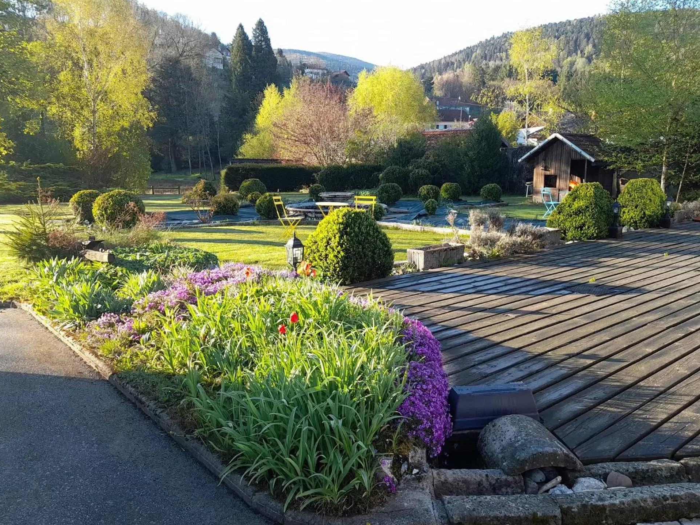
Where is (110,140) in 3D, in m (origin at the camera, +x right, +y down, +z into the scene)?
(-12.75, -6.50, 26.63)

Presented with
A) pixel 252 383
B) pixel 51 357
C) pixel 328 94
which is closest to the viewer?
pixel 252 383

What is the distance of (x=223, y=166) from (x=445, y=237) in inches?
1665

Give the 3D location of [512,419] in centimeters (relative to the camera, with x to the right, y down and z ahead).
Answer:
(93, 90, 288)

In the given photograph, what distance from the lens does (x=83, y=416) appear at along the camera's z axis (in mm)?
3643

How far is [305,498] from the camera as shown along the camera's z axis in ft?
8.00

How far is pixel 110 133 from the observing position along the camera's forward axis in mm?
26972

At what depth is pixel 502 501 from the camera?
240cm

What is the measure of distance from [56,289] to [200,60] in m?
49.7

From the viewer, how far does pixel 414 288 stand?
660cm

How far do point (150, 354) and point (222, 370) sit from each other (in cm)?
112

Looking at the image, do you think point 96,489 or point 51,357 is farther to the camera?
point 51,357

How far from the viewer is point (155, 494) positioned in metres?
2.69

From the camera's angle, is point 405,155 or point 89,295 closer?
point 89,295

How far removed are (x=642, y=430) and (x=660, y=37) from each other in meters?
19.2

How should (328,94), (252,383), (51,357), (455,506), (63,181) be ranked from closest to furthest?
1. (455,506)
2. (252,383)
3. (51,357)
4. (63,181)
5. (328,94)

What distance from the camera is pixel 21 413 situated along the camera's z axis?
12.1 ft

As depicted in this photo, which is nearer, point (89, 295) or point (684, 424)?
point (684, 424)

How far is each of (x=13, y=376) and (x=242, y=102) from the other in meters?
47.9

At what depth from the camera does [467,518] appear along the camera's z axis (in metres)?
2.30

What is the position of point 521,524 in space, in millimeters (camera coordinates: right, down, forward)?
(792, 1211, 2313)

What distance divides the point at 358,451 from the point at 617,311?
13.7 ft

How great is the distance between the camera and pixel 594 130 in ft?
88.9
